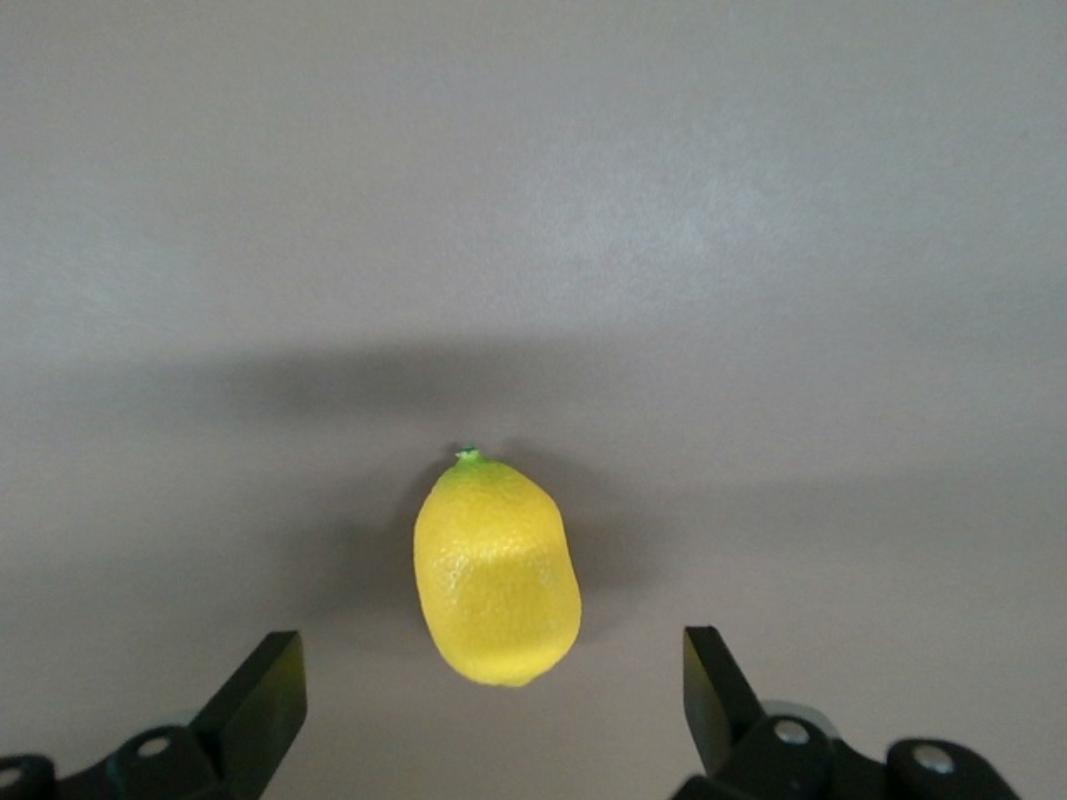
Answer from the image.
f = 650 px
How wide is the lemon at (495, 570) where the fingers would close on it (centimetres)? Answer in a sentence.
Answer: The physical width of the lemon at (495, 570) comes out to 5.7 cm.
